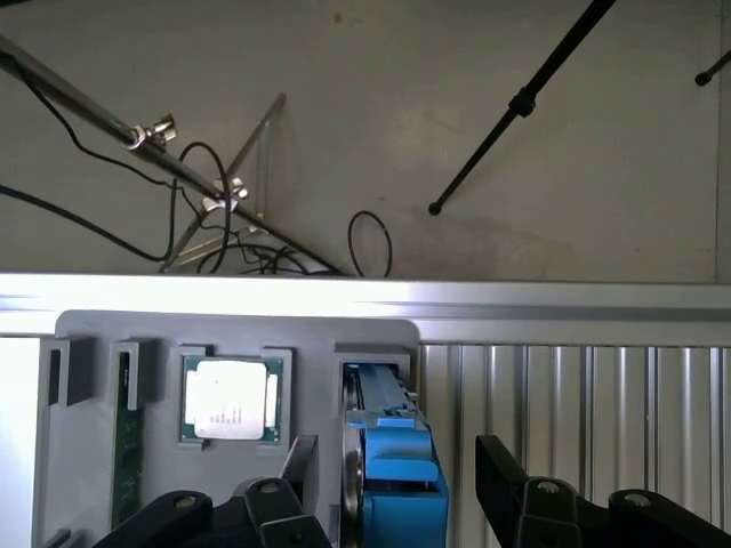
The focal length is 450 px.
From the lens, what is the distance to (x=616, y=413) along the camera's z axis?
27.0cm

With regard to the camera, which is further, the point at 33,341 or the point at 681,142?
the point at 681,142

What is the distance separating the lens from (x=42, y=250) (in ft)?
3.60

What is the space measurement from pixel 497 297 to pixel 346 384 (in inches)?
4.32

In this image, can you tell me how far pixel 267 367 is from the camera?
24.6cm

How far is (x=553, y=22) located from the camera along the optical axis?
1160mm

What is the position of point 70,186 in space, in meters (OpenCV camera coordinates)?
(-0.731, -0.230, 1.104)

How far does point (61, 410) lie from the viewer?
0.26 metres

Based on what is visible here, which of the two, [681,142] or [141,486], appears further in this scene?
[681,142]

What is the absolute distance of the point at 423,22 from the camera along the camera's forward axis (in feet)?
3.76

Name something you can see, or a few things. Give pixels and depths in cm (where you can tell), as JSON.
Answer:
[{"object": "disk", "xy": [384, 411]}, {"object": "memory stick", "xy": [129, 445], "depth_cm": 24.2}, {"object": "CPU chip", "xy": [232, 400], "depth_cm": 24.3}]

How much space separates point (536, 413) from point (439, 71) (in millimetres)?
1071

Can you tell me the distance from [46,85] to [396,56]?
38.83 inches

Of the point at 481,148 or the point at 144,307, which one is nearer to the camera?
the point at 144,307

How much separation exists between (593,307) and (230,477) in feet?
0.78

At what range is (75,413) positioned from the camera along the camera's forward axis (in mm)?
255

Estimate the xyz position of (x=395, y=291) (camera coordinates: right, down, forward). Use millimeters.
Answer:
(18, 7, 267)

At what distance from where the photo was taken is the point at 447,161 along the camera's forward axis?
3.716 feet
